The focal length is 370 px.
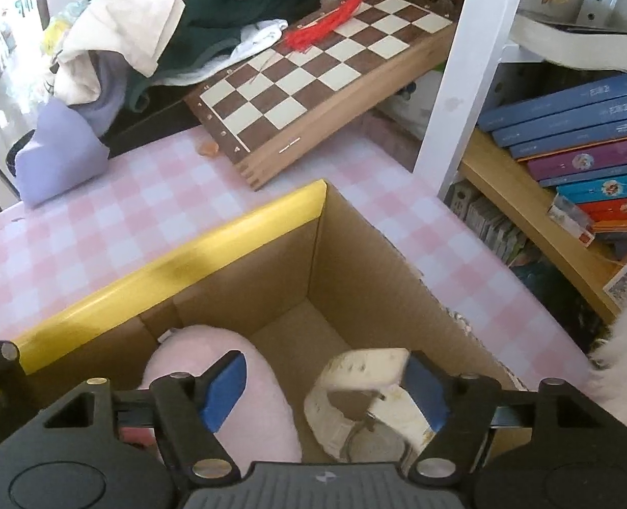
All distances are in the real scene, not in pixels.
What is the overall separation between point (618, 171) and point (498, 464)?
341mm

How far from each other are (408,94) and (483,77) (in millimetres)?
157

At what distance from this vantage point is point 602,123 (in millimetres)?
258

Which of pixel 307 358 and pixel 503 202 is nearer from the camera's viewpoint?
pixel 307 358

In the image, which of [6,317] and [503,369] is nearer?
[503,369]

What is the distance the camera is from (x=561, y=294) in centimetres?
34.8

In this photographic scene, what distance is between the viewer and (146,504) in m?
0.045

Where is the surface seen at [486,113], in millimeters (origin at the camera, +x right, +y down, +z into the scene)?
(186, -154, 363)

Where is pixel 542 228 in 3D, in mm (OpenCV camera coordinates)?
(210, -26, 305)

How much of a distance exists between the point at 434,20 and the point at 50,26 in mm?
871

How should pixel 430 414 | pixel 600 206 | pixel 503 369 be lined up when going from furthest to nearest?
1. pixel 600 206
2. pixel 503 369
3. pixel 430 414

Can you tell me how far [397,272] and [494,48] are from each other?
0.216 meters

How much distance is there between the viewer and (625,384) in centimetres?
12.8

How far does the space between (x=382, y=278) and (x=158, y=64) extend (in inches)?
13.40

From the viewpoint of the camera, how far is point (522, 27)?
242mm

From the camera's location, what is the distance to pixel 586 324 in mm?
343

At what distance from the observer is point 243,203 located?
0.339 metres

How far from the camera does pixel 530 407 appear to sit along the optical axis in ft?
0.238

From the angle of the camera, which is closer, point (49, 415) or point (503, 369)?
point (49, 415)

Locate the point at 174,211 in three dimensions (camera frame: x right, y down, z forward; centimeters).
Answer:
(-12.6, -3.9, 32.8)

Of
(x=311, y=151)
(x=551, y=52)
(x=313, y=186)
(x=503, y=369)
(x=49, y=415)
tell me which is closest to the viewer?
(x=49, y=415)

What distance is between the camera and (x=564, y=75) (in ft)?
0.991

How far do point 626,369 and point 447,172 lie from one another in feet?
0.853
